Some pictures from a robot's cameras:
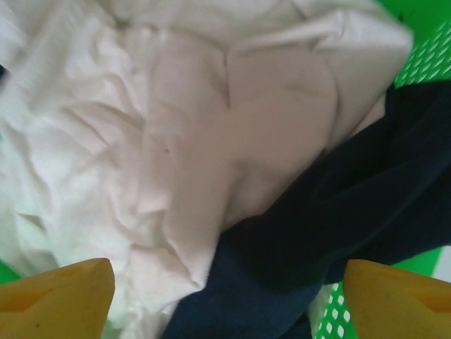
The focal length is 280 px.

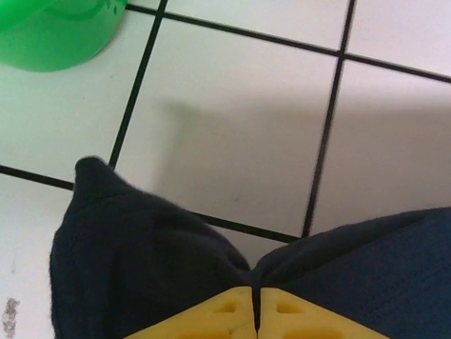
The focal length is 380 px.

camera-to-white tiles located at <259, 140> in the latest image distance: 18.8 cm
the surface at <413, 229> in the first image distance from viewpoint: 10.7 cm
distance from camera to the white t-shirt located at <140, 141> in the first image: 15.5 cm
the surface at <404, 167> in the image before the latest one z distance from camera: 10.0 cm
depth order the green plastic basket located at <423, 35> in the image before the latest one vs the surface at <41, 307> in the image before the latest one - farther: the green plastic basket located at <423, 35> in the image before the latest one
